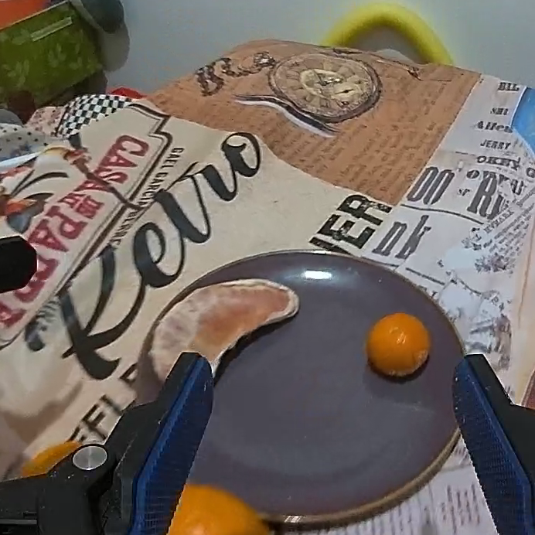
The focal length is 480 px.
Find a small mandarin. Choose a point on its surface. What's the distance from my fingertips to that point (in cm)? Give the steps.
Where the fingertips would meet: at (333, 380), depth: about 12.9 cm
Small mandarin: at (400, 345), depth: about 26.7 cm
Forward = object depth - fingertip depth = 26.7 - 12.9 = 13.8 cm
Right of the fingertips: about 3.9 cm
Down from the fingertips: about 1.9 cm
Straight-line distance = sqrt(forward^2 + right^2 + down^2) = sqrt(13.8^2 + 3.9^2 + 1.9^2) = 14.5 cm
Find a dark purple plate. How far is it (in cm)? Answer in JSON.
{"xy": [313, 432], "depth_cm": 25.1}
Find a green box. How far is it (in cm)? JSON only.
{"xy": [27, 53], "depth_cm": 114.6}
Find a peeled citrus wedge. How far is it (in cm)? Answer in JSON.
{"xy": [228, 320], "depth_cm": 28.5}
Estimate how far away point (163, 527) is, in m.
0.074
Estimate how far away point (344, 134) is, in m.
0.485
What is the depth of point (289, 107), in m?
0.491
